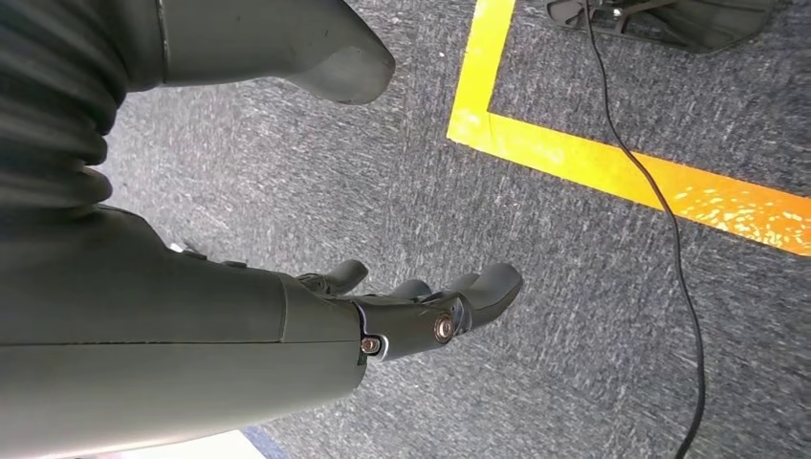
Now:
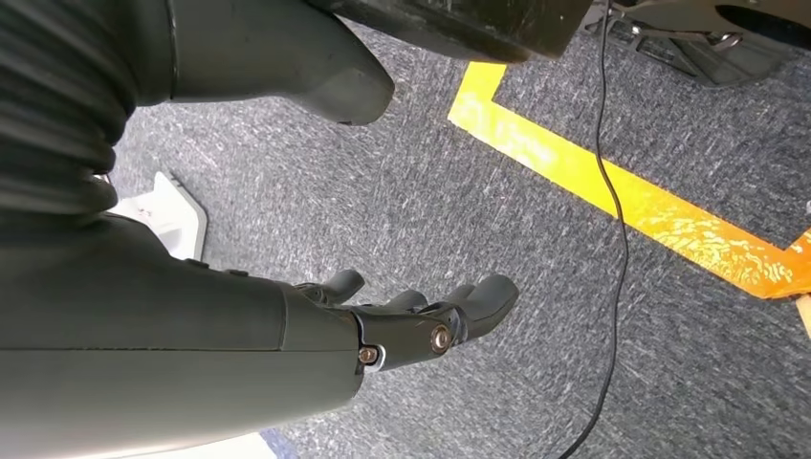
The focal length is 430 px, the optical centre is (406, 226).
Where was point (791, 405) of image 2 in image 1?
out of view
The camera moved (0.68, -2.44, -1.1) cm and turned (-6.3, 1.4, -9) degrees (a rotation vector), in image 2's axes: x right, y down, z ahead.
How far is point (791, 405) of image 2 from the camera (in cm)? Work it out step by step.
In image 1: out of view, so can't triangulate
Depth by eye: about 35.0 cm
